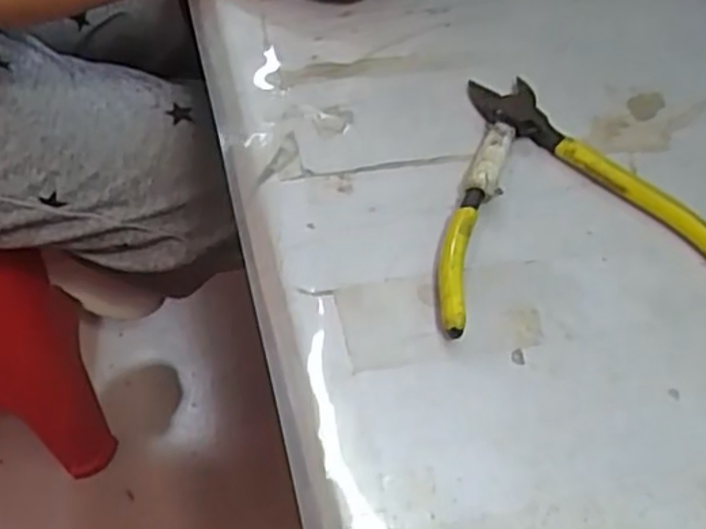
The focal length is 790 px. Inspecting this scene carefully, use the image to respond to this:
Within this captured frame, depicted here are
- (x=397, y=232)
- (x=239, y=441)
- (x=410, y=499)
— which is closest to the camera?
(x=410, y=499)

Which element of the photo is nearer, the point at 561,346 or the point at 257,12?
the point at 561,346

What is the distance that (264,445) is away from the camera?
41.81 inches

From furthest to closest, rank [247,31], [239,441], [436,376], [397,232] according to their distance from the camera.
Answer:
[239,441], [247,31], [397,232], [436,376]

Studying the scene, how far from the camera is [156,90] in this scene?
0.627 metres

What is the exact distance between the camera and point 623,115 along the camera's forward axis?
40.1cm

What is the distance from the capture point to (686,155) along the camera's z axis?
0.390 meters

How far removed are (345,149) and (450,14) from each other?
5.01 inches

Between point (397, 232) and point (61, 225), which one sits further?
point (61, 225)

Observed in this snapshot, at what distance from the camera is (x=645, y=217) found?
35.7cm

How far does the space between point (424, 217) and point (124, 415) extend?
86.4 cm

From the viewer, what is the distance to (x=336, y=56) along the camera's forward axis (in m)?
0.405

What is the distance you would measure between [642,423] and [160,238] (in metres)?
0.442

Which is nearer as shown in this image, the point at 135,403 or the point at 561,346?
the point at 561,346

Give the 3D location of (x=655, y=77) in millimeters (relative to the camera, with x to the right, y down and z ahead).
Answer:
(159, -98, 424)

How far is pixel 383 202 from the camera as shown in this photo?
1.146 ft

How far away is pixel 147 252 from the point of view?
0.662 m

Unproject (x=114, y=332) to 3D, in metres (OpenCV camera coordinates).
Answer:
(-0.345, 0.099, 1.139)

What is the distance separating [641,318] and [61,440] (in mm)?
817

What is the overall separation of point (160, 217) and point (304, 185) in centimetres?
29.9

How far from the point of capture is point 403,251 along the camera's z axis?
33.1cm

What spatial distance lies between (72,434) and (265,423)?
24.9 centimetres

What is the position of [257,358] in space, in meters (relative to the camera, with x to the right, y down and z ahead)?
(-0.132, 0.130, 1.087)
